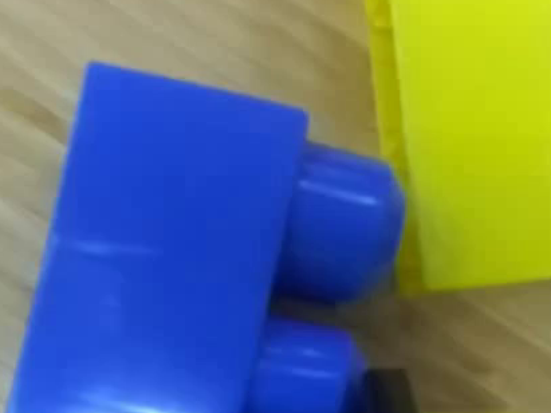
Which one is less deep in the scene, the blue block at x=154, y=275 or the low yellow block at x=491, y=74? Answer in a sentence.
Answer: Comparing the blue block at x=154, y=275 and the low yellow block at x=491, y=74, the smaller distance from the camera belongs to the blue block.
I'd like the distance from the camera to pixel x=314, y=264. [m] Tell me briefly.
Answer: The z-distance from the camera to pixel x=314, y=264 is 0.17 m.
How far do you reckon pixel x=196, y=99 is from the low yellow block at x=491, y=74? [m] Answer in a sentence.
Answer: The straight-line distance between pixel x=196, y=99 and the low yellow block at x=491, y=74 is 0.06 m.
Check if pixel x=418, y=369 is closer to camera than pixel x=363, y=385. Reply YES or NO.
Answer: NO
Pixel x=138, y=372 — depth? [m] Answer in a sentence.
Answer: Seen from the camera, pixel x=138, y=372 lies at a depth of 0.16 m.
Between the blue block at x=154, y=275 and pixel x=418, y=369, how far is it? [m] Answer in a sentence.
Answer: The distance from pixel x=418, y=369 to the blue block at x=154, y=275 is 0.08 m.
What's the camera depth reading for pixel x=428, y=197? [m] Tell me briefly.
Answer: Measured from the camera, pixel x=428, y=197 is 0.19 m away.
how far away is pixel x=500, y=56 from the camera in this shot
[m] Tell me briefly.
Answer: The z-distance from the camera to pixel x=500, y=56 is 0.20 m.
